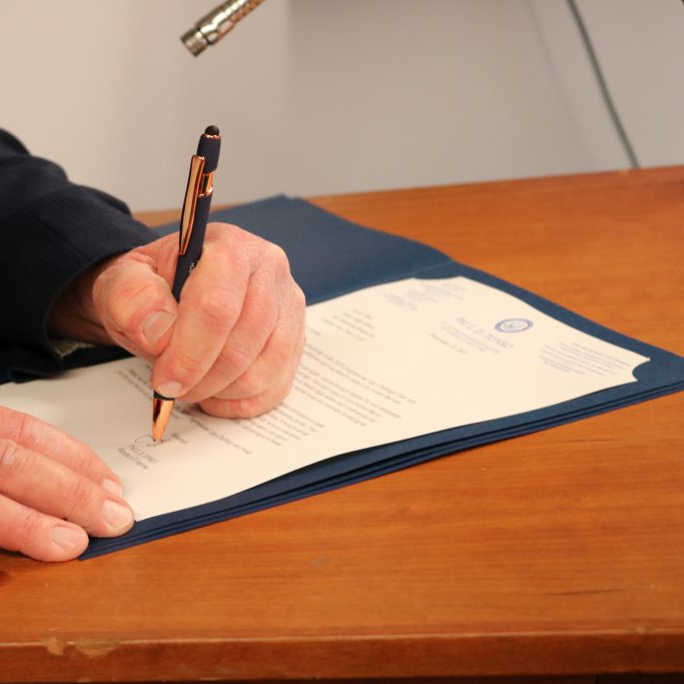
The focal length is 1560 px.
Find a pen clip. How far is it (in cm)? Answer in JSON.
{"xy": [189, 202], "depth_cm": 64.9}
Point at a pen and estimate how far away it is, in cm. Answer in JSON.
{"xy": [189, 240], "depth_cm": 65.7}
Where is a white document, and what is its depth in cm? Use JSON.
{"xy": [333, 390], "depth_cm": 68.4}
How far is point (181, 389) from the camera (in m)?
0.65
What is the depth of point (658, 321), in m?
0.73
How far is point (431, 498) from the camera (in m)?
0.60
